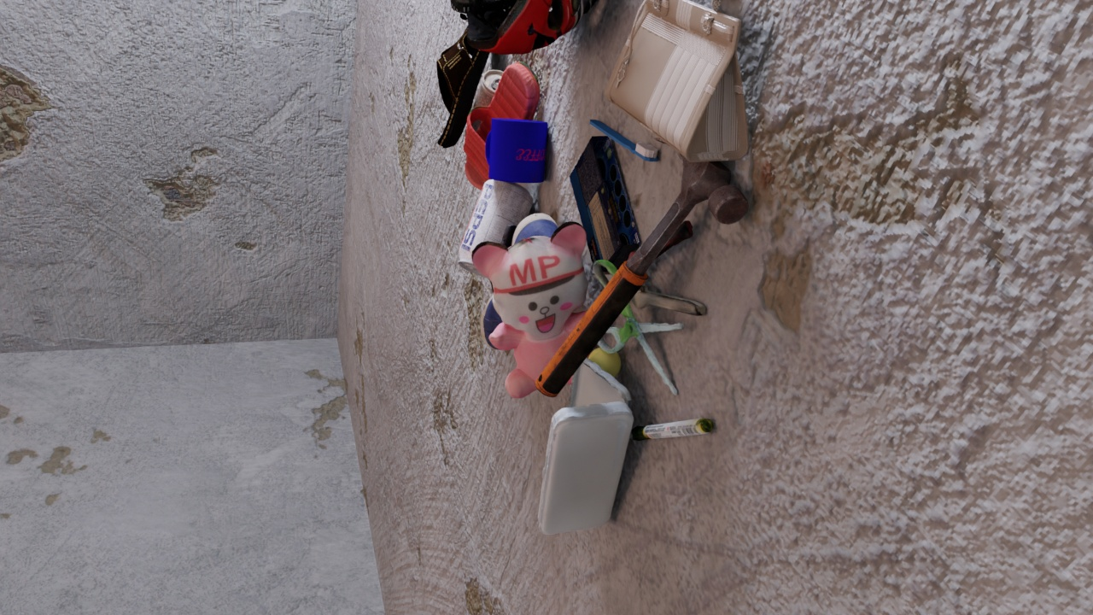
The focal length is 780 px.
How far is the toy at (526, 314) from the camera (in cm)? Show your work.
Edges: (493, 243), (523, 397)
Physical size across the line of sight ≈ 19.3 cm
Size in pixels = √((523 - 493)² + (397 - 243)²) = 157 px
Distance from the camera = focal length · physical size / size in pixels = 780 · 19.3 / 157 = 95.9 cm
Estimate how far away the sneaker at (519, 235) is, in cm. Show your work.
Edges: (546, 214), (483, 333)
Physical size across the line of sight ≈ 18.7 cm
Size in pixels = √((546 - 483)² + (333 - 214)²) = 135 px
Distance from the camera = focal length · physical size / size in pixels = 780 · 18.7 / 135 = 108.0 cm
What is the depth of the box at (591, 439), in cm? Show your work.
Edges: (598, 365), (560, 533)
Physical size across the line of sight ≈ 20.5 cm
Size in pixels = √((598 - 560)² + (533 - 365)²) = 172 px
Distance from the camera = focal length · physical size / size in pixels = 780 · 20.5 / 172 = 93.0 cm
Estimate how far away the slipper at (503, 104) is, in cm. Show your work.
Edges: (536, 78), (465, 174)
Physical size across the line of sight ≈ 18.5 cm
Size in pixels = √((536 - 465)² + (174 - 78)²) = 119 px
Distance from the camera = focal length · physical size / size in pixels = 780 · 18.5 / 119 = 121.3 cm
